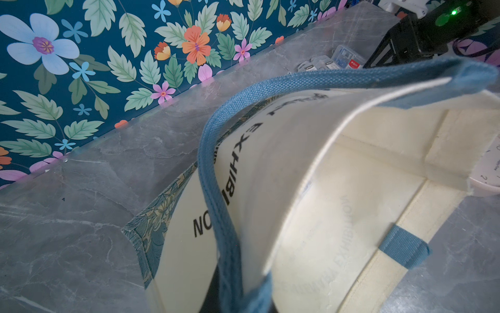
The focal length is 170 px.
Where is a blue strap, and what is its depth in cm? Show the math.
Location: (408, 250)
Endpoints: (397, 261), (414, 236)
Apparent size = √((414 − 397)² + (261 − 236)²) = 30 px
Actual size ≈ 3.9 cm
Depth = focal length × actual size ÷ apparent size = 170 × 3.9 ÷ 30 = 22.1 cm
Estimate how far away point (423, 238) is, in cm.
20.9
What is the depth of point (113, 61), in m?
0.357
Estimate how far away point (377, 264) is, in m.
0.232
